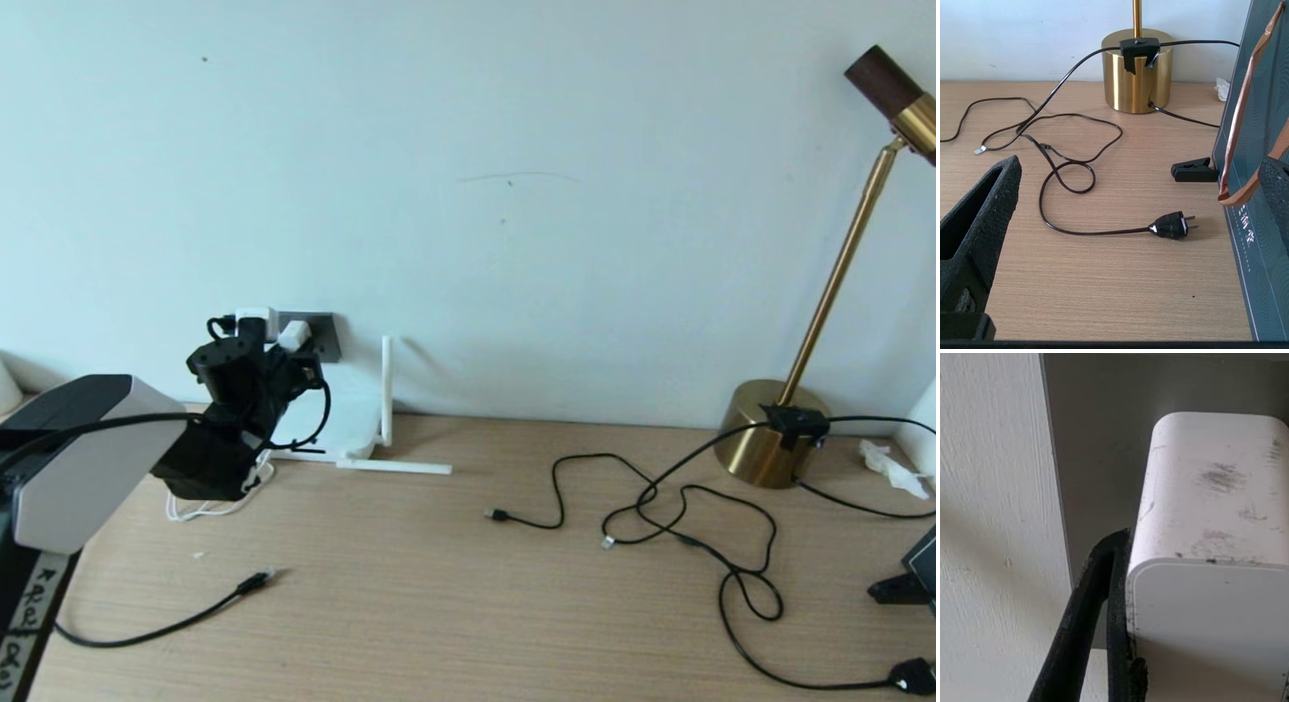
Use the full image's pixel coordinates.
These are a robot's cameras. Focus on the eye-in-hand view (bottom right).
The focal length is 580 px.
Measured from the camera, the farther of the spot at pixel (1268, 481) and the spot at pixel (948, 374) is the spot at pixel (948, 374).
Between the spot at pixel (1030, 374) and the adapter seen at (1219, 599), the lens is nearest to the adapter seen at (1219, 599).
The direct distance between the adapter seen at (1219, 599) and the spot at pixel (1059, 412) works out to 0.06 meters.
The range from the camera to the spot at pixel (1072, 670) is 0.09 meters.
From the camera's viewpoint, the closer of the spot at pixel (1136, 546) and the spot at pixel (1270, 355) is the spot at pixel (1136, 546).
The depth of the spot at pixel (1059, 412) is 0.13 meters.
